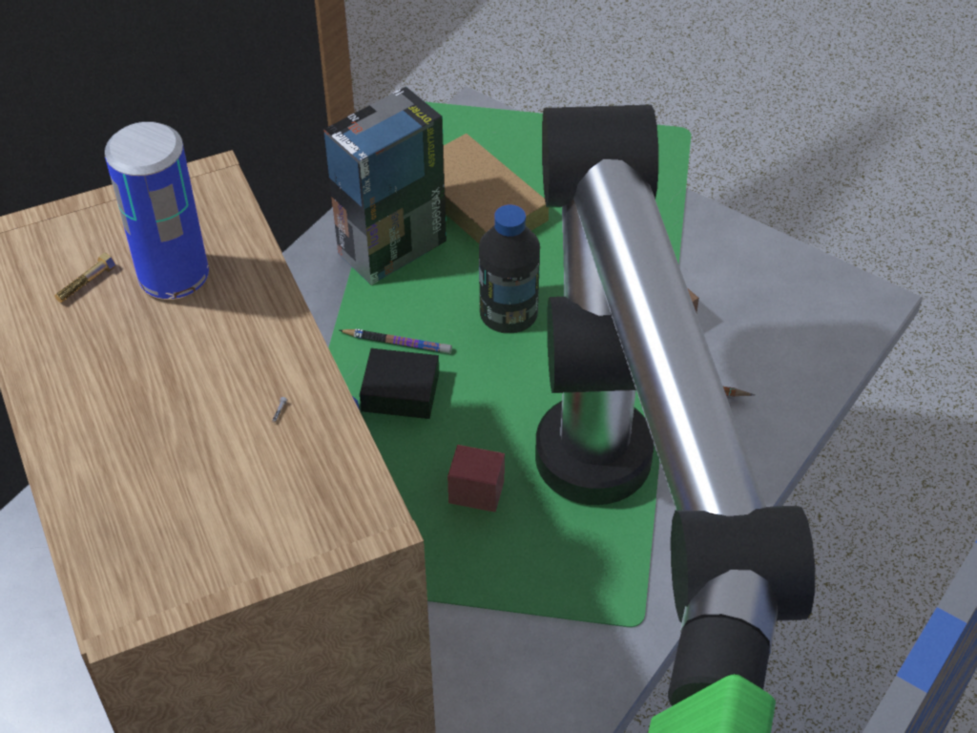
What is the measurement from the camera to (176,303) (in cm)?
112.4

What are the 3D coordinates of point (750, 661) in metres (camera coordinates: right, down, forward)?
(0.180, 0.203, 1.038)

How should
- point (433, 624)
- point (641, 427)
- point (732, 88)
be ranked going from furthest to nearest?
point (732, 88)
point (641, 427)
point (433, 624)

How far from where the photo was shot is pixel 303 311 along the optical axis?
3.670ft

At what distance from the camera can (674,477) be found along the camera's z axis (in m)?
1.145

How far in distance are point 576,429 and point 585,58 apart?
1.839m

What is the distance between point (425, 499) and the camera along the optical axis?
141.5 cm

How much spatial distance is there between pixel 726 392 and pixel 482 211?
1.096 feet

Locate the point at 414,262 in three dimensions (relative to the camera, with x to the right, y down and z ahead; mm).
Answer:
(-79, -110, 1609)

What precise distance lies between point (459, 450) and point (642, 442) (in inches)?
6.78

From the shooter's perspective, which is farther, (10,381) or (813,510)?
(813,510)

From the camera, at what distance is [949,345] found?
2583mm

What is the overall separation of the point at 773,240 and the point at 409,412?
455mm

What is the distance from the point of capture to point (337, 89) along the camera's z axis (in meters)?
2.831

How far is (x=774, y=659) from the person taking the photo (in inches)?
86.62

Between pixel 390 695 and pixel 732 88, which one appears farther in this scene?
pixel 732 88

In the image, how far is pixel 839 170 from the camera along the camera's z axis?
2.860 meters

